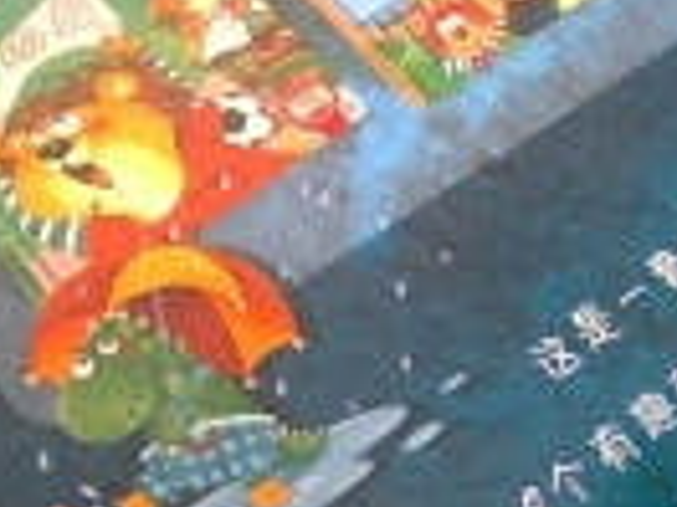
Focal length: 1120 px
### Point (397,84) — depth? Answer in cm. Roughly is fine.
The depth is 11 centimetres.

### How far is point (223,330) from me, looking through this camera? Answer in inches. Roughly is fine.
Approximately 4 inches.

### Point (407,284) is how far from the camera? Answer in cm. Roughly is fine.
Around 10 centimetres.

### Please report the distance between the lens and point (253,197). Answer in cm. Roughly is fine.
10 centimetres.

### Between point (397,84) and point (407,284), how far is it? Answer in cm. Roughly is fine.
Around 2 centimetres.

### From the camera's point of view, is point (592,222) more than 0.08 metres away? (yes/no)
yes

